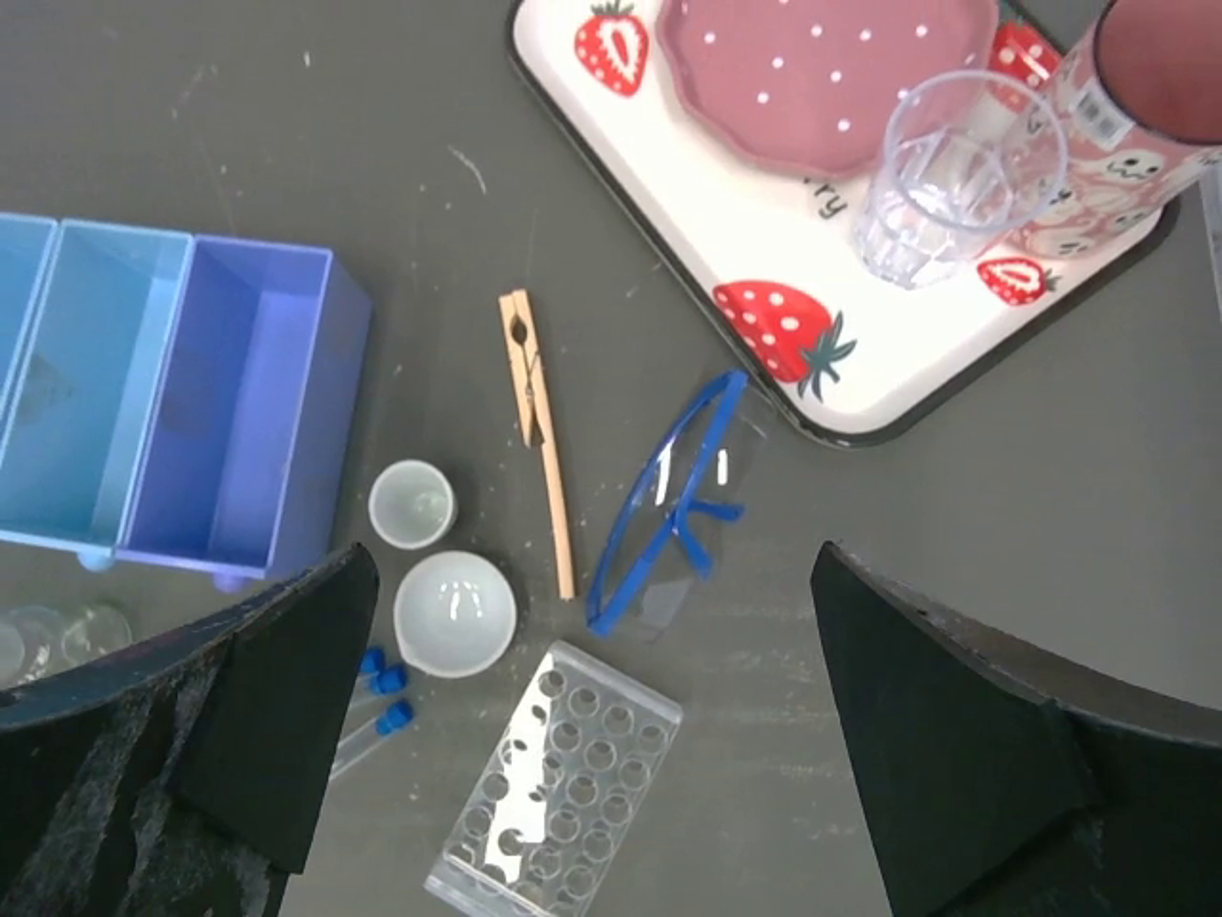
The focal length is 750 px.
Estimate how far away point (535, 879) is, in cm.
39.2
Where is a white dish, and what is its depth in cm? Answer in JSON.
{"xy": [455, 610], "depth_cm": 40.3}
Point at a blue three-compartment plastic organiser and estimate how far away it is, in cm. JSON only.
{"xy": [180, 371], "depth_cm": 38.3}
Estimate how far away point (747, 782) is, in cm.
39.5
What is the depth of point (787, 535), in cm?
41.5
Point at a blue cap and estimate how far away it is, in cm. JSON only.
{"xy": [401, 715], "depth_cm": 40.1}
